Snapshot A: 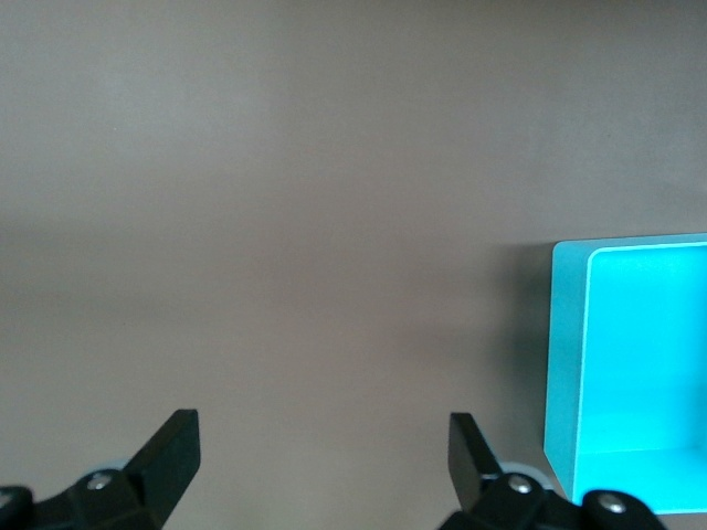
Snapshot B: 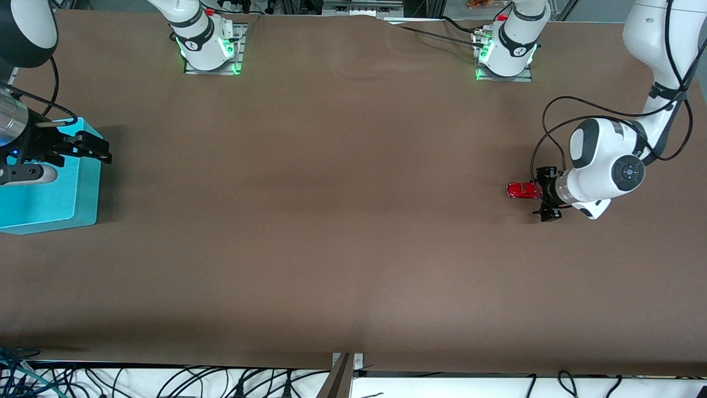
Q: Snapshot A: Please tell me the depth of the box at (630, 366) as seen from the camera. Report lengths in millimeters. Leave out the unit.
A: 559
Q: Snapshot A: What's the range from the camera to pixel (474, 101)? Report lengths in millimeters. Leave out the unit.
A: 490
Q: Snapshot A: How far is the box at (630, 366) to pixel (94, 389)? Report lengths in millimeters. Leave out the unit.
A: 714
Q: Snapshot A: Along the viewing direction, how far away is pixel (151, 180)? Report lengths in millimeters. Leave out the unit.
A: 509
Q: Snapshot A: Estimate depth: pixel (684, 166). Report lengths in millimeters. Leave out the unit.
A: 507
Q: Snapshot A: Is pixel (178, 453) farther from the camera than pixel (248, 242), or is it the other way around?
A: pixel (248, 242)
